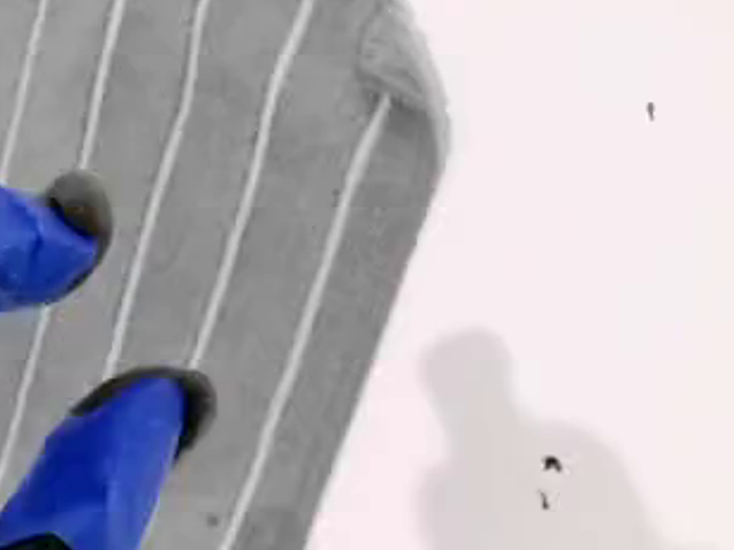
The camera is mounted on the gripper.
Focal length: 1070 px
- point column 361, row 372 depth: 23.8 centimetres.
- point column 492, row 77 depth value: 22.2 centimetres.
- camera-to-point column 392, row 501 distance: 23.9 centimetres.
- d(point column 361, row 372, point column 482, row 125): 5.9 centimetres.
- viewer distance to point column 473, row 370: 22.9 centimetres.
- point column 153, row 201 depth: 25.4 centimetres.
